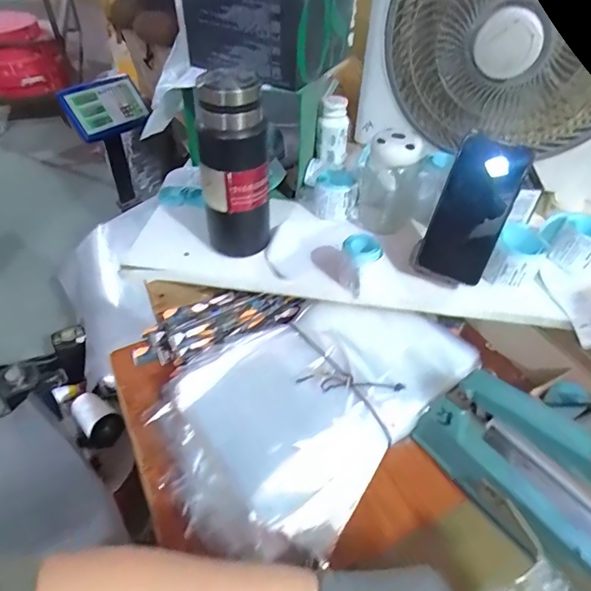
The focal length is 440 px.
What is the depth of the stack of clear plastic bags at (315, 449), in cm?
53.8
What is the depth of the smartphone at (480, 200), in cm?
51.7
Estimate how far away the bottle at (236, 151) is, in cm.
52.9
